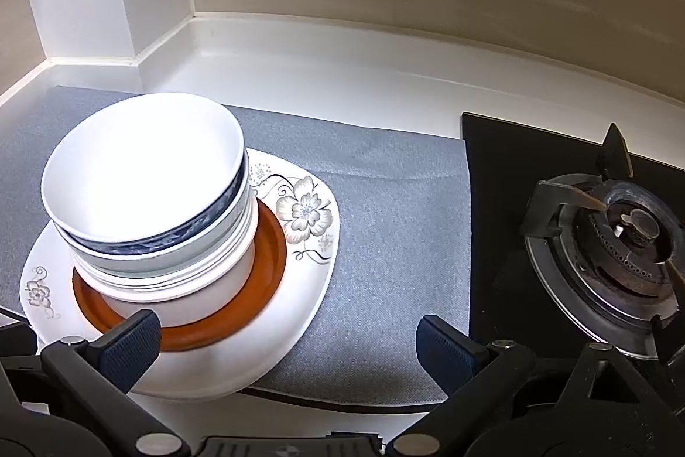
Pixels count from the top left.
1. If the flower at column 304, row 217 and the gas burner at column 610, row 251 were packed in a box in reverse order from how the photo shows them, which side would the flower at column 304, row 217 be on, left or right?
Right
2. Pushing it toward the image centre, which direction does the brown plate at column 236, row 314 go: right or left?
Right
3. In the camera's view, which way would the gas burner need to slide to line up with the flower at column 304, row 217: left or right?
Left
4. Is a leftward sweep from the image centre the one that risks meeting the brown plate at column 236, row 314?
Yes
